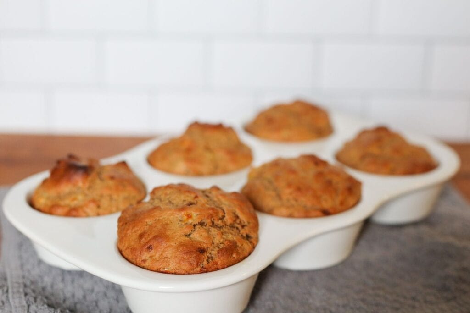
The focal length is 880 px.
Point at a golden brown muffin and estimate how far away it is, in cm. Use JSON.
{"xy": [188, 230], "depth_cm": 45.0}
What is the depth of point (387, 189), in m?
0.55
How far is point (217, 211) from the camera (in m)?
0.46
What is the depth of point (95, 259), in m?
0.45
